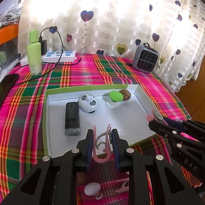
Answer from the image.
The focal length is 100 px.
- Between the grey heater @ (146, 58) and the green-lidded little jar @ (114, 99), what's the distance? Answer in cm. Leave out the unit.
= 31.2
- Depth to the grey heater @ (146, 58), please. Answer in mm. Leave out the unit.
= 377
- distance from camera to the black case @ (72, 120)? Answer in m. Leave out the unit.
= 0.160
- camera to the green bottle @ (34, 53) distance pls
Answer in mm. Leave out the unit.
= 211
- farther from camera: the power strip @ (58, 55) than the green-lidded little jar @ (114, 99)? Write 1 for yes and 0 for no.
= 1
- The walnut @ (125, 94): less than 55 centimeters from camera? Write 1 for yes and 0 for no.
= 1
